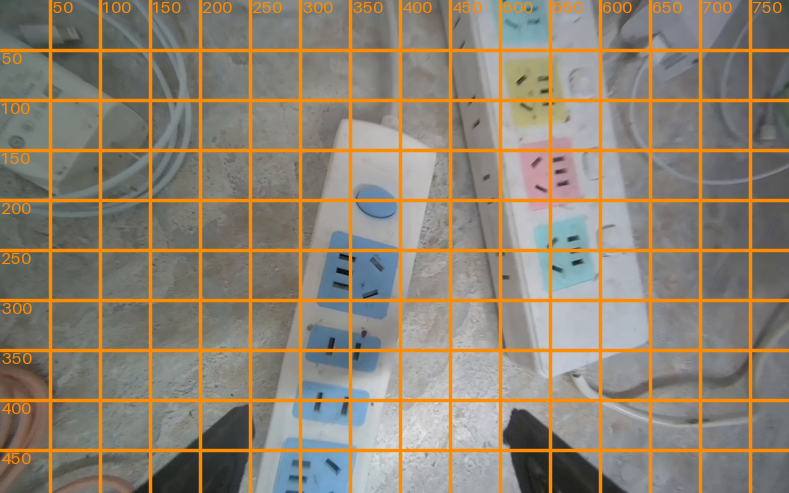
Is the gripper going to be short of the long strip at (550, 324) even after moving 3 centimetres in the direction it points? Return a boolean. true
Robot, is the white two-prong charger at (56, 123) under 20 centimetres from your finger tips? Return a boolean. true
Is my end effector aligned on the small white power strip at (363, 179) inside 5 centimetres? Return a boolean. false
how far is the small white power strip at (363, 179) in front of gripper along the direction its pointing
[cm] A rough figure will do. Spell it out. eight centimetres
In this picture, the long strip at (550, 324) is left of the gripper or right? right
